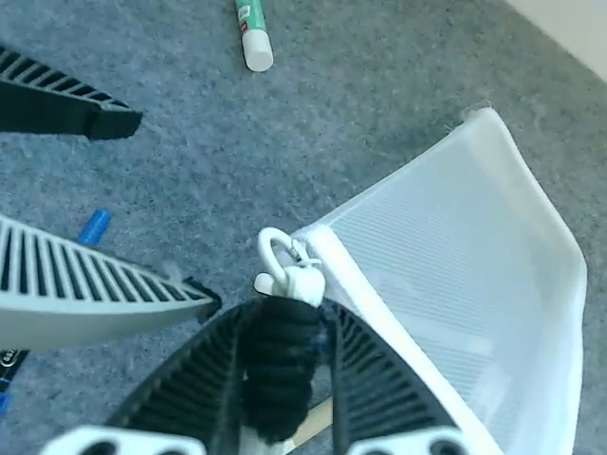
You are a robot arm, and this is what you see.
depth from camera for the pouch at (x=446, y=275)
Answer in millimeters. 269 mm
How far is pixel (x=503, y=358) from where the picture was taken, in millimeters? 254 mm
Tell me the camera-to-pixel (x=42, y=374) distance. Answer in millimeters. 206 mm
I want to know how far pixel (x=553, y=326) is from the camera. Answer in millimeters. 270 mm
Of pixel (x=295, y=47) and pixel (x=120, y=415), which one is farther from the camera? pixel (x=295, y=47)
